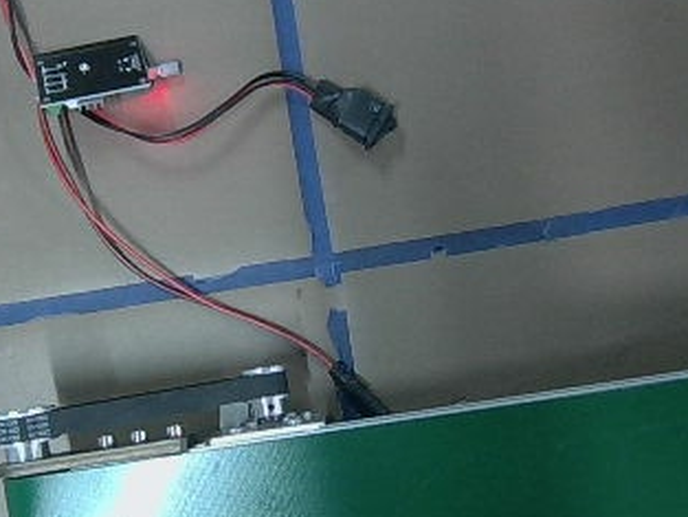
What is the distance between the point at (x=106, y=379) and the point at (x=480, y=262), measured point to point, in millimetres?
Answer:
186 millimetres
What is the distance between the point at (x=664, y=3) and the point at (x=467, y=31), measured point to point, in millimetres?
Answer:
93 millimetres
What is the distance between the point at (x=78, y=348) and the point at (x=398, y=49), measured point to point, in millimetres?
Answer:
208 millimetres
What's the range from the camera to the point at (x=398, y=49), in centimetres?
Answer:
48.8 centimetres
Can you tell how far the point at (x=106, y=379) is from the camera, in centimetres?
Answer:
48.0 centimetres
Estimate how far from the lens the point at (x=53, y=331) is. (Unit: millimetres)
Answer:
481 millimetres
